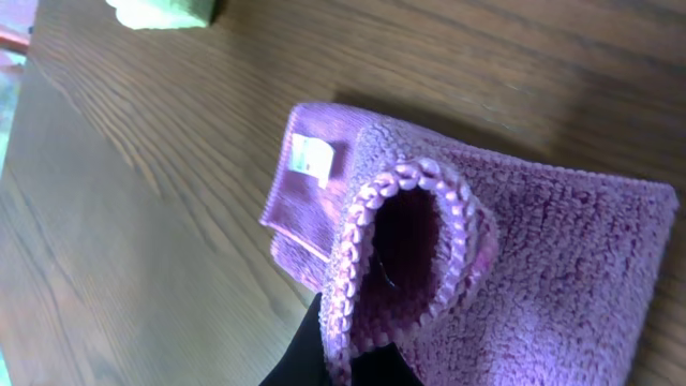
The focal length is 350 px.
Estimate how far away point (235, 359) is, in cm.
24.4
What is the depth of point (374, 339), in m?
0.067
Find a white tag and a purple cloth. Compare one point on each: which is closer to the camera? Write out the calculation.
White tag: pixel (311, 150), depth ≈ 17.8 cm
Purple cloth: pixel (434, 278), depth ≈ 7.8 cm
Comparison: 7.8 < 17.8
Closer: purple cloth
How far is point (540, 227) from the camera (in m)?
0.114
